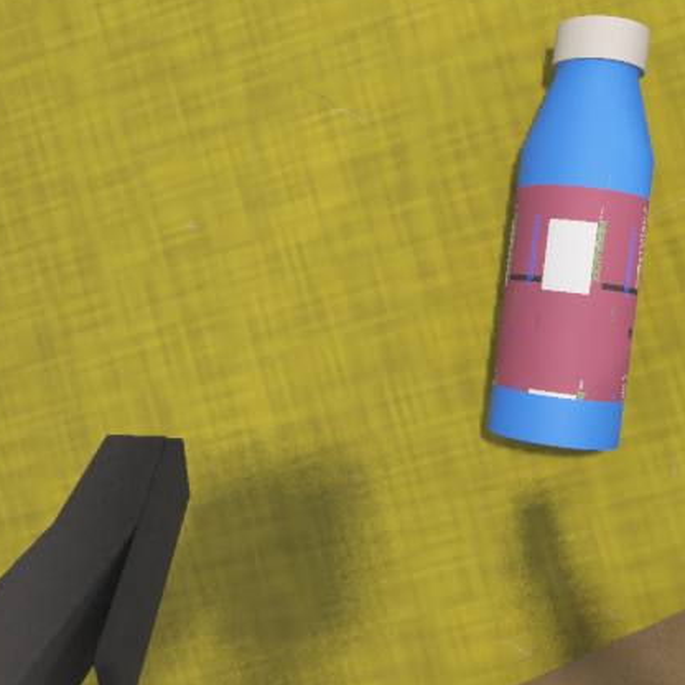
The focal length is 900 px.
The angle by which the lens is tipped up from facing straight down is 12°.
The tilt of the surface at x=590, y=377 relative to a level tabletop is 23°.
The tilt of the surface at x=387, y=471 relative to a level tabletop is 0°.
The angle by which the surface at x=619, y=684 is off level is 90°.
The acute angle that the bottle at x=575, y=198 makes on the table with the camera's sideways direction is 83°.
